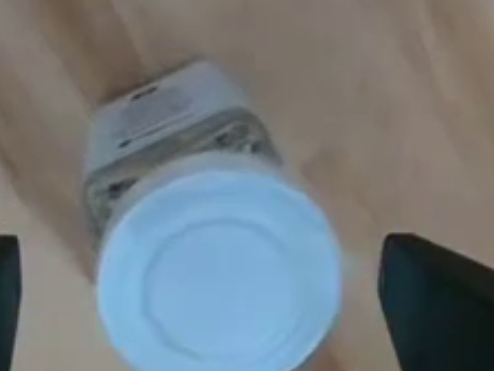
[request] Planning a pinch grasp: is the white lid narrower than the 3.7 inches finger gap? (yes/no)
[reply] yes
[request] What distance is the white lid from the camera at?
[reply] around 5.0 inches
